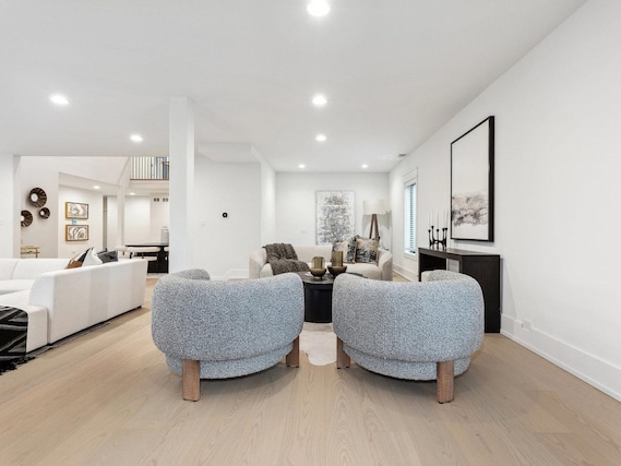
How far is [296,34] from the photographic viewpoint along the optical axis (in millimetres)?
2583

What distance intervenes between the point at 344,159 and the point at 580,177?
201 inches

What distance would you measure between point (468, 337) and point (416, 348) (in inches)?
13.4

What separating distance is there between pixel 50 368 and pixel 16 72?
2.87 metres

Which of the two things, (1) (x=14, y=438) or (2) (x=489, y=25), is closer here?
(1) (x=14, y=438)

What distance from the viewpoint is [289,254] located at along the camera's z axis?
18.5ft

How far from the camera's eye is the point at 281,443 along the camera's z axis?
161 cm

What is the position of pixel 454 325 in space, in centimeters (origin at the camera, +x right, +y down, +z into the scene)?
(85, 55, 191)

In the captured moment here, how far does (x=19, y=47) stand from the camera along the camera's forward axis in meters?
2.86

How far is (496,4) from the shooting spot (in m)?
2.19

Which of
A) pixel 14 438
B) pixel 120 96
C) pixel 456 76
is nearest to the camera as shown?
pixel 14 438

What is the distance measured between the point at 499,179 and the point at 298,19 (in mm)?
2441

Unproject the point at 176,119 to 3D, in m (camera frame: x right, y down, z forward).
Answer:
(-1.55, -1.32, 3.85)

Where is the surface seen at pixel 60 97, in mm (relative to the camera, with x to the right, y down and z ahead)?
(-2926, -1588, 3942)

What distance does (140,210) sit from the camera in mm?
12697

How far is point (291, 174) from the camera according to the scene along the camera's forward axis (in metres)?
8.76

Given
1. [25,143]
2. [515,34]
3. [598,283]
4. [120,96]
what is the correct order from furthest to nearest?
[25,143] > [120,96] > [515,34] > [598,283]

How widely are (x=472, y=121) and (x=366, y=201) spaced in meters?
4.48

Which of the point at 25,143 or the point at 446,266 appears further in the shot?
the point at 25,143

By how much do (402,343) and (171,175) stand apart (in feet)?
10.2

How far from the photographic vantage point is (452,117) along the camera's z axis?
4.45m

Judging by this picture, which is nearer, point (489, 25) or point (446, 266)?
point (489, 25)

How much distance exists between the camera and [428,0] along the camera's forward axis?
85.1 inches
